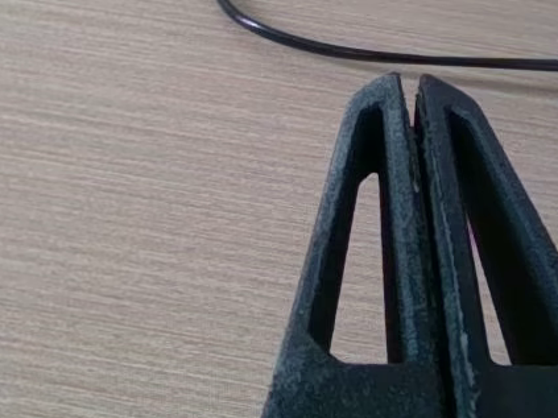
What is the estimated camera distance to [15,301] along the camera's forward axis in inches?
9.19

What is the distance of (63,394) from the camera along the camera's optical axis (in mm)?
216

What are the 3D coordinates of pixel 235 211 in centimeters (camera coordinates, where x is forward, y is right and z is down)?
(26.0, -1.3, 0.0)

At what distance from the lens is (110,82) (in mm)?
298

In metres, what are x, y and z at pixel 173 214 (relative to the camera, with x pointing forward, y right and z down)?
(0.258, -0.031, 0.001)

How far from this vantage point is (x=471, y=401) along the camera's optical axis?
7.6 centimetres

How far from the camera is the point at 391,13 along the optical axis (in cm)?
34.0

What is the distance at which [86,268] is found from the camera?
242mm

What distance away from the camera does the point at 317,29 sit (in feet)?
1.08

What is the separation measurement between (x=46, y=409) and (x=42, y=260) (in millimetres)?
47

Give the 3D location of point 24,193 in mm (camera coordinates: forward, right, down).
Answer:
(260, -75, -5)

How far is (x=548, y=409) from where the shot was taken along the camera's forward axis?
0.07 m

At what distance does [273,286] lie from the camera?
0.797 ft
